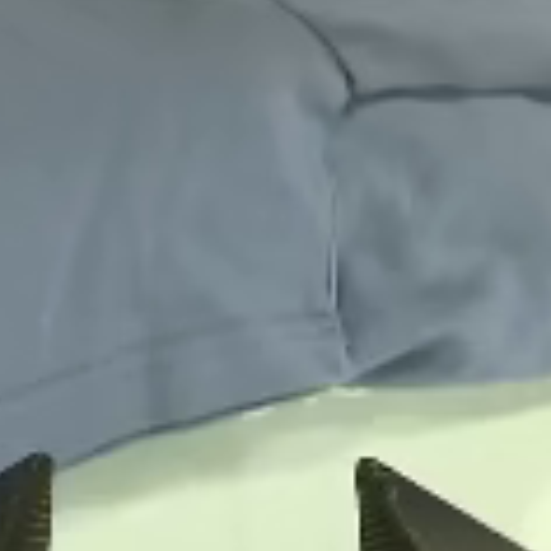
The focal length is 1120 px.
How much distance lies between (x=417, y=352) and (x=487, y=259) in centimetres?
4.0

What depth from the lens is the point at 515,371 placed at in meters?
0.367

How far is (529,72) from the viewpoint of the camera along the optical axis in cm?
37.2

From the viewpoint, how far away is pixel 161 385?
12.13 inches

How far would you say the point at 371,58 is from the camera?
342 millimetres

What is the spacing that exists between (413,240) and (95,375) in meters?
0.110

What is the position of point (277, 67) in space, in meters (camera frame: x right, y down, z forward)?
(0.001, -0.060, 0.327)

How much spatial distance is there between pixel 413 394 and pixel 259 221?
75 millimetres

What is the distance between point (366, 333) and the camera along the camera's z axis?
34.0 cm

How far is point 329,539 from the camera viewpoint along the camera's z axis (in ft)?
1.090

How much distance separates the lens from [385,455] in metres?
0.343

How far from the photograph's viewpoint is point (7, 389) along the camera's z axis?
28.7 cm

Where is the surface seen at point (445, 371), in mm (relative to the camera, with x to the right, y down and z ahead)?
(53, 30, 354)

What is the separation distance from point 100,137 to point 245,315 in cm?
6.5

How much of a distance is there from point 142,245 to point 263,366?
5.1cm

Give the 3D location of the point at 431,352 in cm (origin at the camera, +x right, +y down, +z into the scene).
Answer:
(4.9, 2.4, 35.2)

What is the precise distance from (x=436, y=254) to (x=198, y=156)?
0.086 metres

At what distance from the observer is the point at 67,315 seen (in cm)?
29.6
